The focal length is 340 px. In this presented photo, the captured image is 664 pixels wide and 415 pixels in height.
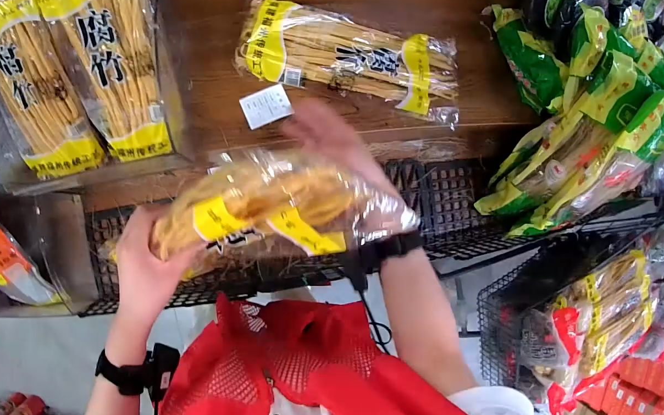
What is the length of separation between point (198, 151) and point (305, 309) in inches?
12.41

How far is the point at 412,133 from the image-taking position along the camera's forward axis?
0.714 m

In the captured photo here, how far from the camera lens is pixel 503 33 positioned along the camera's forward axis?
0.579 metres

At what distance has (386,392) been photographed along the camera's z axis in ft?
0.906

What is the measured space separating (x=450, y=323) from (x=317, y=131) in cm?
28.1

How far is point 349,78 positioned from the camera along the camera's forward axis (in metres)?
0.504

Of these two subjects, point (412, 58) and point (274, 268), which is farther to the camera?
point (274, 268)

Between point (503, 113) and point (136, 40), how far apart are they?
66.1 centimetres

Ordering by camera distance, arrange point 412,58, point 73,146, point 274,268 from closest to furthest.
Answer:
point 73,146 < point 412,58 < point 274,268

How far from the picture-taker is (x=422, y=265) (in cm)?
36.7

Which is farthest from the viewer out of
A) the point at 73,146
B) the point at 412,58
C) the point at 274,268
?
the point at 274,268

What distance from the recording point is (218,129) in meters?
0.517

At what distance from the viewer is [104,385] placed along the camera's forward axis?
255 mm

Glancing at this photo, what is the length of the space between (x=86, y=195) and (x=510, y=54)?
929 mm

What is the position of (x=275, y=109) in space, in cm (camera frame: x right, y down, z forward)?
(-8.9, -15.8, 52.4)

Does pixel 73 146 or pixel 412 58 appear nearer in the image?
pixel 73 146

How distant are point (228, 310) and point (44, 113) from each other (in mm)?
421

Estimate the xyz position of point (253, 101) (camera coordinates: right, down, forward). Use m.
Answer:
(-0.122, -0.171, 0.515)

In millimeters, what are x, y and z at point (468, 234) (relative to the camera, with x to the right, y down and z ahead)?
(325, 61, 754)

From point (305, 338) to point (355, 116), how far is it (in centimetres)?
35.7

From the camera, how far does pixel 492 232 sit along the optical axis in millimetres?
778

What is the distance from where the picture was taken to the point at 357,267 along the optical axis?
14.87 inches
